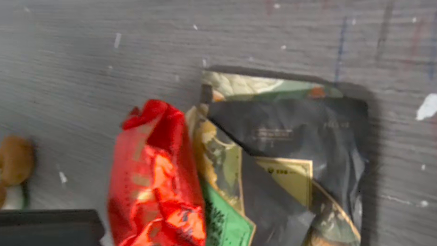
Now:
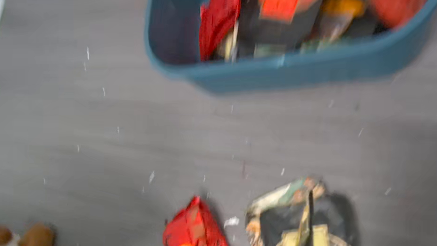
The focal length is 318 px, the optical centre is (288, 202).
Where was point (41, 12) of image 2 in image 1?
out of view
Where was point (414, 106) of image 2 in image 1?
out of view
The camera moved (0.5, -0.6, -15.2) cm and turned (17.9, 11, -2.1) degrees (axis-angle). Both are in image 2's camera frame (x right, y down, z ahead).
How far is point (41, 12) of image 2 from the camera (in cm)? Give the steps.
Match in image 1: out of view, so can't triangulate
Depth by eye: about 47.4 cm
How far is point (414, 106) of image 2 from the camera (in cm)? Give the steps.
Match in image 1: out of view, so can't triangulate
Depth by eye: about 24.5 cm
